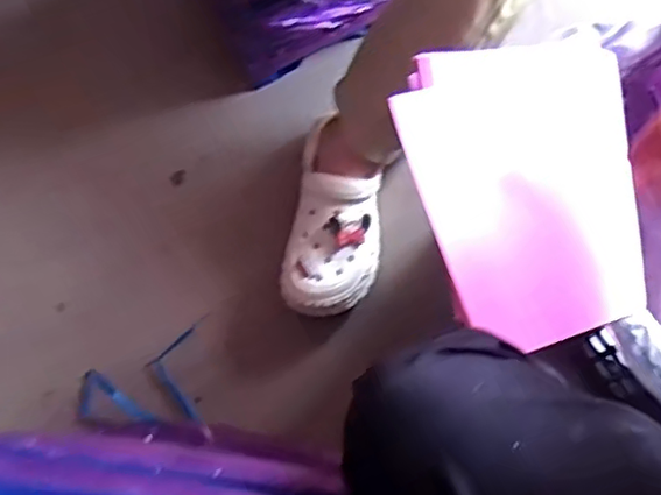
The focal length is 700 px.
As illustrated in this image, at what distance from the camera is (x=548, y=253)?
56.1cm

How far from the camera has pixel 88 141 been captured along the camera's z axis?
1009 millimetres

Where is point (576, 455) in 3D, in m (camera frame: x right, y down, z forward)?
(0.145, 0.123, 0.396)

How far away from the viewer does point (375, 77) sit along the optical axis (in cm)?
76.6

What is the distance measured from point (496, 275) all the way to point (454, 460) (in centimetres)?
20.0

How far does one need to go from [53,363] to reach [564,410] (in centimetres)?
66.0

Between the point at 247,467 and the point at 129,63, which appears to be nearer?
the point at 247,467

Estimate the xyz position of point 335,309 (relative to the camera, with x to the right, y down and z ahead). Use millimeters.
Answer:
(7, 71, 818)

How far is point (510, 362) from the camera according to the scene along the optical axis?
449 mm

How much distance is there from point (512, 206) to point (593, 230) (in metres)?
0.075

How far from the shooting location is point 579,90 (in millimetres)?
597

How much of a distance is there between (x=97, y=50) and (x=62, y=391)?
485 mm

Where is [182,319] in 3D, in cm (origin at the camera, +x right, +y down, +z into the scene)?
(-17.9, 9.0, 90.5)

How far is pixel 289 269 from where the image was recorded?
816 millimetres

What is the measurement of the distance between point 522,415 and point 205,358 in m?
0.545

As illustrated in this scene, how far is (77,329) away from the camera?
904mm

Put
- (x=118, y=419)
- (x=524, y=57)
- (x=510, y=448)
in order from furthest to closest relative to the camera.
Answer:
(x=118, y=419)
(x=524, y=57)
(x=510, y=448)

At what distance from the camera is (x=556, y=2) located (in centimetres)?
94.8

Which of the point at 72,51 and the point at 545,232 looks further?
the point at 72,51

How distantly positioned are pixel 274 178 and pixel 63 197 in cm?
27.5

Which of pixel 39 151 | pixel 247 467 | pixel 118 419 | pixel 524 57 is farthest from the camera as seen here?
pixel 39 151

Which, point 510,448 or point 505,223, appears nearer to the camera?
point 510,448

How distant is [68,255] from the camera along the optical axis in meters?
0.946
